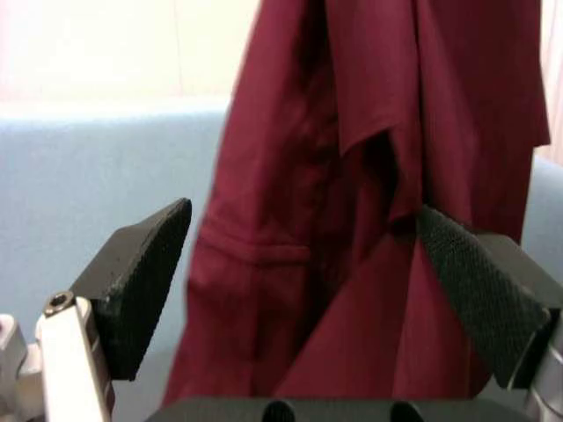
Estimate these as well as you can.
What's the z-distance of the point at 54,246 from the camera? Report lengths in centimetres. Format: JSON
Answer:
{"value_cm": 49.0}
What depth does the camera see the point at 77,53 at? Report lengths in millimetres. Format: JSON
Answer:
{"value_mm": 577}
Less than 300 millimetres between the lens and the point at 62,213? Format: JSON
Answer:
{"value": false}
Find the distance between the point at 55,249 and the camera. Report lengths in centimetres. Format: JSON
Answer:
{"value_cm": 49.1}
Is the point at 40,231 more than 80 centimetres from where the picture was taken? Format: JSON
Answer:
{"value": false}
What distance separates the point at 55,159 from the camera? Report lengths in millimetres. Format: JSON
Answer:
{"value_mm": 483}
